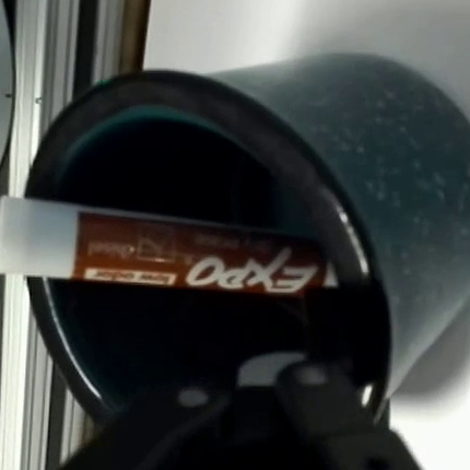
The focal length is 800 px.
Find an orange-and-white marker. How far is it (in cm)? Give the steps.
Location: (62, 242)
Edges: (163, 285), (168, 218)
Size in the image = sqrt((168 - 163)^2 + (285 - 218)^2) = 67 px
True size ≈ 1.7 cm
Depth = focal length * true size / size in the image = 800 * 1.7 / 67 = 20.3 cm
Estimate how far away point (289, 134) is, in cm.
15.9
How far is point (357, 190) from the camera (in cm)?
16.2
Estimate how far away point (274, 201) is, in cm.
25.9
